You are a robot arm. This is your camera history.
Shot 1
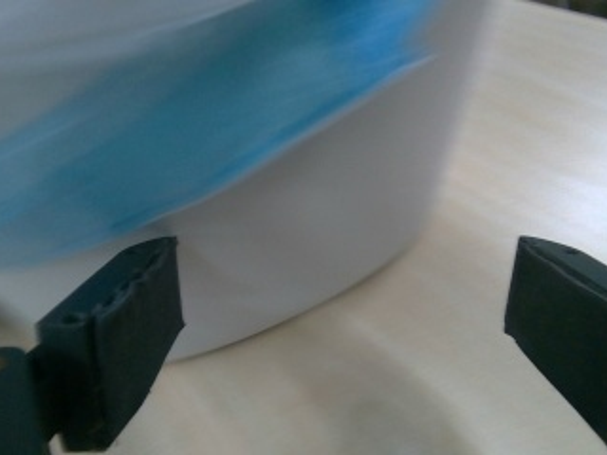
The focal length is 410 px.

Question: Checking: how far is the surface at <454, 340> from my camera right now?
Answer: 15.3 centimeters

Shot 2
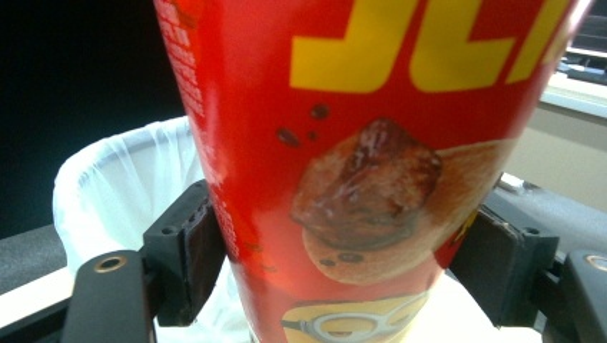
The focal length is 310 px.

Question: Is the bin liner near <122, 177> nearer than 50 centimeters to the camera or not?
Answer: yes

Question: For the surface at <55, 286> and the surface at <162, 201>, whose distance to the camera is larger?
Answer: the surface at <55, 286>

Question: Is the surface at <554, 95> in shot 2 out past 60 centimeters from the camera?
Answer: yes

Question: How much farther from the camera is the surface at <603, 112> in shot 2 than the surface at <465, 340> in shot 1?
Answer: 96.1 centimeters

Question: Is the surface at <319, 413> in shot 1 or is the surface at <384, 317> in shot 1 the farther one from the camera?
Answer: the surface at <384, 317> in shot 1

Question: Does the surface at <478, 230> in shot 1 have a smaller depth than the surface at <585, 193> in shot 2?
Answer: yes

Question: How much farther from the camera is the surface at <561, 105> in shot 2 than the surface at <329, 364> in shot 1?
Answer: 103.9 centimeters

